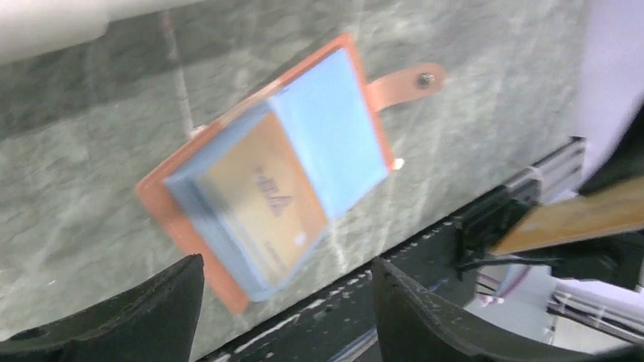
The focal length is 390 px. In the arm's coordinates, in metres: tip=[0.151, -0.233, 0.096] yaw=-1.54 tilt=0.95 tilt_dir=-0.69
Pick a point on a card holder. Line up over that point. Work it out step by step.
Card holder: pixel (271, 173)
Where the gripper would land: (198, 228)
Error right in the image ≈ 0.043 m
Error up in the image ≈ 0.026 m
Image right, in the arm's axes = (cos(yaw), sin(yaw)) = (cos(-1.54), sin(-1.54)) = (0.031, -1.000)
Image up, in the arm's axes = (-sin(yaw), cos(yaw)) = (1.000, 0.031)
Move = error right × image right + error up × image up = 0.043 × (0.031, -1.000) + 0.026 × (1.000, 0.031) = (0.027, -0.042) m
Goal = tip + move = (0.151, -0.233) + (0.027, -0.042) = (0.178, -0.275) m
Length of the move = √(0.027² + (-0.042)²) = 0.050 m
Already lined up (within 0.02 m)? 0.050 ≥ 0.02, so no
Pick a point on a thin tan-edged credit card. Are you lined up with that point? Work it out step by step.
Thin tan-edged credit card: pixel (632, 207)
Where the gripper would land: (198, 228)
Error right in the image ≈ 0.130 m
Error up in the image ≈ 0.019 m
Image right, in the arm's axes = (cos(yaw), sin(yaw)) = (cos(-1.54), sin(-1.54)) = (0.031, -1.000)
Image up, in the arm's axes = (-sin(yaw), cos(yaw)) = (1.000, 0.031)
Move = error right × image right + error up × image up = 0.130 × (0.031, -1.000) + 0.019 × (1.000, 0.031) = (0.023, -0.129) m
Goal = tip + move = (0.151, -0.233) + (0.023, -0.129) = (0.174, -0.362) m
Length of the move = √(0.023² + (-0.129)²) = 0.131 m
Lined up (within 0.02 m)? 0.131 ≥ 0.02, so no
